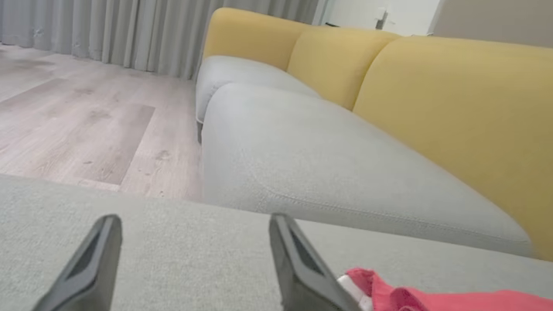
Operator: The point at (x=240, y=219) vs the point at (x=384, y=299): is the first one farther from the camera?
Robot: Yes
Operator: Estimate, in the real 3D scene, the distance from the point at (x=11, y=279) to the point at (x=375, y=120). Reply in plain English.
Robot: The distance is about 1448 millimetres.
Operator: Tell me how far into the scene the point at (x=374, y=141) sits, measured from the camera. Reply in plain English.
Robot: About 1034 millimetres.
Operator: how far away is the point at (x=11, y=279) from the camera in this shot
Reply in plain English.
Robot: Looks like 215 millimetres.
